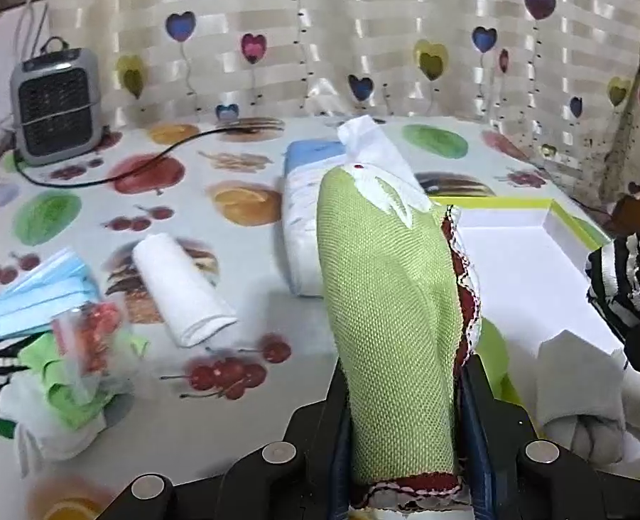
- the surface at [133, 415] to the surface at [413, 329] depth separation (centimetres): 13.5
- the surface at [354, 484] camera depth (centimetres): 8.3
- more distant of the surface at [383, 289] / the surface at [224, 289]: surface at [224, 289]
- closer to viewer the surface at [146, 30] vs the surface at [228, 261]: surface at [228, 261]
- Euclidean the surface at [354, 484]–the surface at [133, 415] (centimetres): 19.8
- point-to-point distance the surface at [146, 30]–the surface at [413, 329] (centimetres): 63.6
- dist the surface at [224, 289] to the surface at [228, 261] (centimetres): 3.2
